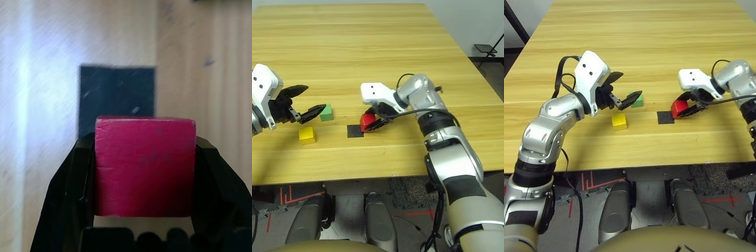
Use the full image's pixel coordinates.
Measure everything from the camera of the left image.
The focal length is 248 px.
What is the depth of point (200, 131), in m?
0.155
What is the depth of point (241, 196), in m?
0.079
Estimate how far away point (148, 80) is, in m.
0.154
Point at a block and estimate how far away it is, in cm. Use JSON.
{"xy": [144, 165], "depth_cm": 9.8}
